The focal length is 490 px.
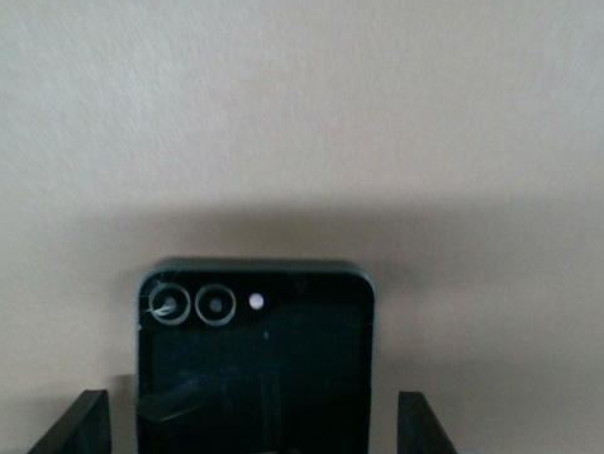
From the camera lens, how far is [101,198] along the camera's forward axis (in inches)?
5.97

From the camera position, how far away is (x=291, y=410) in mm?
146

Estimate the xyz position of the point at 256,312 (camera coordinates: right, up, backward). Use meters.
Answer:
(-0.013, -0.025, -0.142)

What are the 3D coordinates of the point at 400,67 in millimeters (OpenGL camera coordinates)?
(31, 51, -156)

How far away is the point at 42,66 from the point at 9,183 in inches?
1.47

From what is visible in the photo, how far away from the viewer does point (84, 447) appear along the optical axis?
0.131 metres

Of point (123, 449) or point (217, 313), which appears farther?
point (123, 449)

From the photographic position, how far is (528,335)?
0.567 ft

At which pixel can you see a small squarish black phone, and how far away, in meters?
(252, 403), 0.144 meters

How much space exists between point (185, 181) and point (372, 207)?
61mm

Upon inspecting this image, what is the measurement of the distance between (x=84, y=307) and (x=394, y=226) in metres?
0.104

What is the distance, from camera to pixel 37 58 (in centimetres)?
14.4

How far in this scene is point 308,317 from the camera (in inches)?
5.67

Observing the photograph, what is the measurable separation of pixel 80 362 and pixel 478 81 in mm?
158

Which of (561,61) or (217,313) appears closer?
(217,313)

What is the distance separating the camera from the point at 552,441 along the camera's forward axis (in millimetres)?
179

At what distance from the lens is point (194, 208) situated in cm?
15.5
